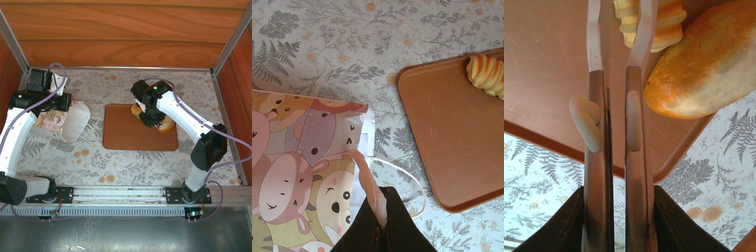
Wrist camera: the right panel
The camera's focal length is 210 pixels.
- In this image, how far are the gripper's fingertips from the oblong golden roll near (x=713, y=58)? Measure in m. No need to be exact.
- 0.15 metres
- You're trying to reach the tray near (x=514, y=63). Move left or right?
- left
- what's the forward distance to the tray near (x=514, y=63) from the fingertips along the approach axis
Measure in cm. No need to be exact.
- 14 centimetres
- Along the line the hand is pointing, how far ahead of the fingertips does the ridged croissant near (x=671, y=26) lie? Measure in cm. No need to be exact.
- 14 centimetres
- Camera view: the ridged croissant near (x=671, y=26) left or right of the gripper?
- right
